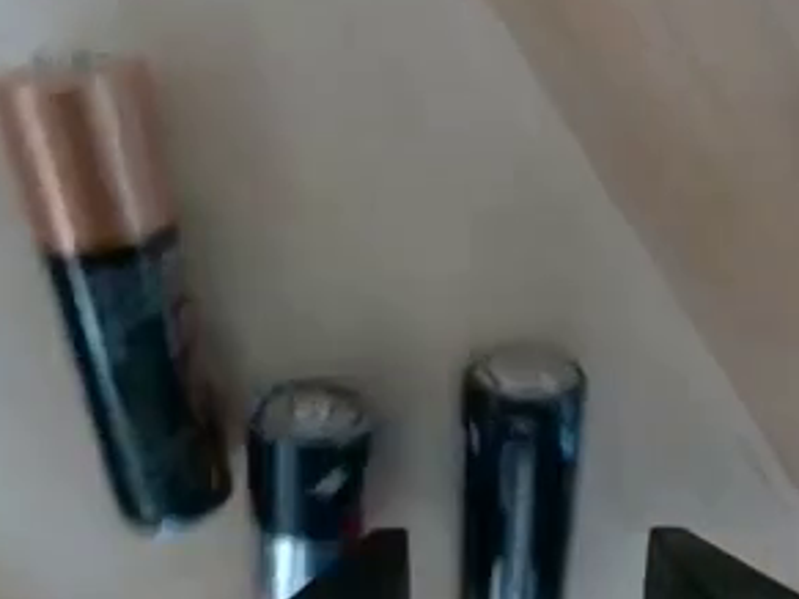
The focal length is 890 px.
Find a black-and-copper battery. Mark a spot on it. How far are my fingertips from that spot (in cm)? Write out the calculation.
Where the fingertips would meet: at (524, 574), depth ~ 10.9 cm
Black-and-copper battery: at (520, 380), depth ~ 9.7 cm
Ahead = object depth - fingertip depth = 9.7 - 10.9 = -1.2 cm
Right of the fingertips ~ -0.2 cm
Down from the fingertips ~ -2.3 cm
Straight-line distance = sqrt(ahead**2 + right**2 + down**2) = sqrt((-1.2)**2 + (-0.2)**2 + (-2.3)**2) = 2.6 cm
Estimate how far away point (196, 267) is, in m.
0.096
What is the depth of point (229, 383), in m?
0.104
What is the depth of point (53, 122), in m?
0.082
